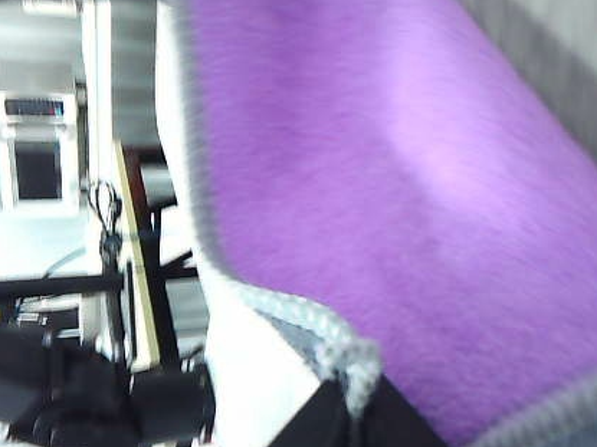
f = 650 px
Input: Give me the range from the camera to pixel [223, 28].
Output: Approx. 199 mm
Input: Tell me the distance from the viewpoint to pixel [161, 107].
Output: Approx. 768 mm
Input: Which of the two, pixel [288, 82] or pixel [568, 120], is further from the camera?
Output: Pixel [288, 82]
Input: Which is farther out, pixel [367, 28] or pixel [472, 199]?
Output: Pixel [367, 28]
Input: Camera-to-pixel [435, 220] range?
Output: Approx. 152 mm
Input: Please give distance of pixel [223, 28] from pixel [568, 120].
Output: Approx. 106 mm
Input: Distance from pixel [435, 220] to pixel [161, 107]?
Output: Approx. 658 mm
